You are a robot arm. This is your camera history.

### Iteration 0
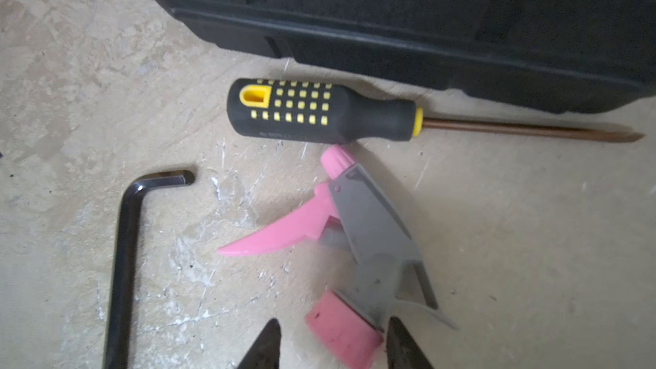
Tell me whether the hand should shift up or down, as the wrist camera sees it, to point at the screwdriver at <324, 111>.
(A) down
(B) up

B

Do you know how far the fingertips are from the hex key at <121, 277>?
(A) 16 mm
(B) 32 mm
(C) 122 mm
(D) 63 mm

C

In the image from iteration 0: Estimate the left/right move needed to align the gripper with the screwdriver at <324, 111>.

Left by 4 mm.


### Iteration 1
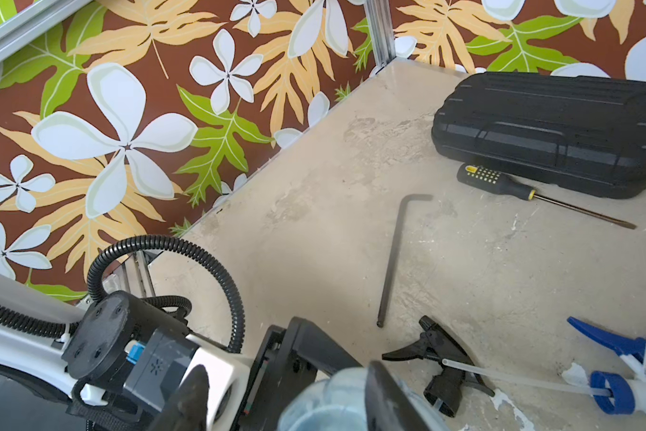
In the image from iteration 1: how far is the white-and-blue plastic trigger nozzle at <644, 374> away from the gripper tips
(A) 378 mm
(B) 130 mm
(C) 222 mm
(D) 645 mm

A

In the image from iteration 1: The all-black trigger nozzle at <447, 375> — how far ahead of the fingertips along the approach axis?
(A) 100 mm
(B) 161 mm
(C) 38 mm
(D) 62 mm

B

